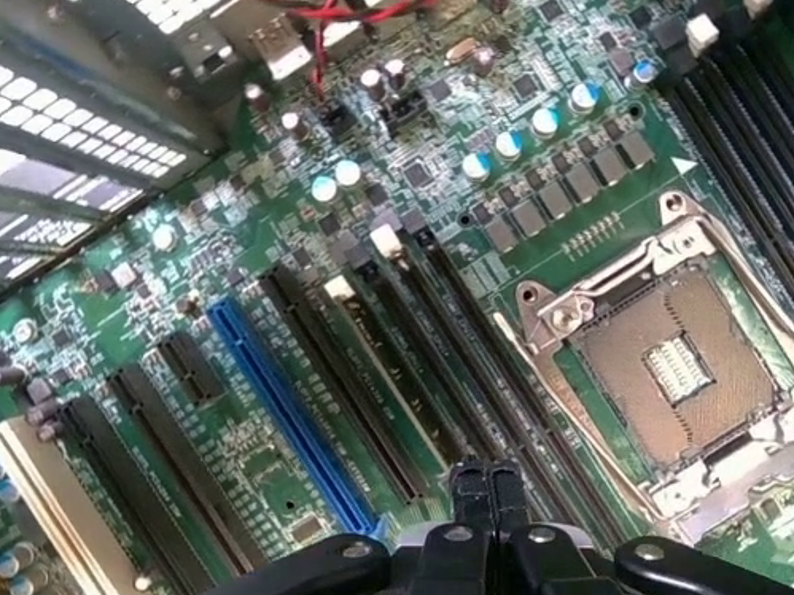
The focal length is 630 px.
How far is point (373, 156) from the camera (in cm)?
20.9
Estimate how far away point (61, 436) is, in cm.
20.7
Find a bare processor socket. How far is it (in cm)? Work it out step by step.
Location: (678, 373)
Edges: (607, 263), (767, 483)
Size in pixels = √((767 − 607)² + (483 − 263)²) = 272 px
Physical size ≈ 8.6 cm
Distance = focal length × physical size / size in pixels = 630 × 8.6 / 272 = 19.9 cm
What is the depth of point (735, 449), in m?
0.20
